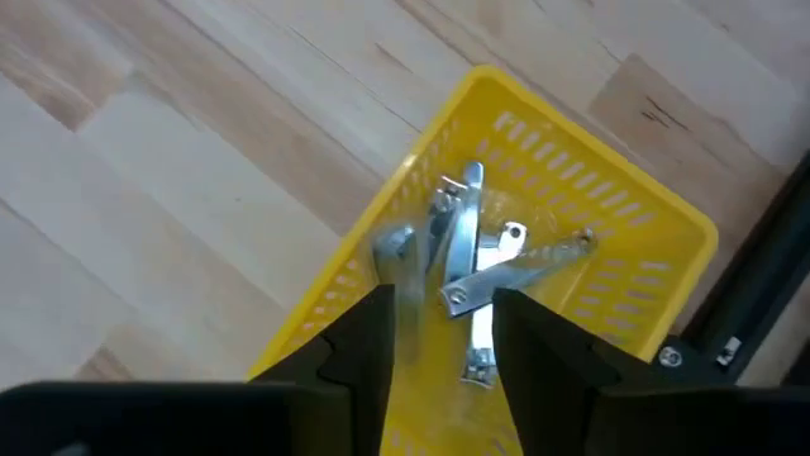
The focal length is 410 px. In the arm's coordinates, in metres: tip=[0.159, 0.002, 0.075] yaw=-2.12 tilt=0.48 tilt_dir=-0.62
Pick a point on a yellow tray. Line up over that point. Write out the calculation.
Yellow tray: at (620, 293)
Spot straight below the gripper: (420, 291)
Error right in the picture ≈ 0.084 m
Error up in the picture ≈ 0.000 m
Picture right, in the arm's axes = (cos(yaw), sin(yaw)) = (cos(-2.12), sin(-2.12)) = (-0.522, -0.853)
Picture up, in the arm's axes = (-sin(yaw), cos(yaw)) = (0.853, -0.522)
Move = error right * picture right + error up * picture up = 0.084 * (-0.522, -0.853) + 0.000 * (0.853, -0.522) = (-0.044, -0.072) m
New position = tip + move = (0.159, 0.002) + (-0.044, -0.072) = (0.115, -0.070) m
Distance to move = sqrt((-0.044)^2 + (-0.072)^2) = 0.084 m
Already lined up (within 0.02 m)? 0.084 >= 0.02, so no
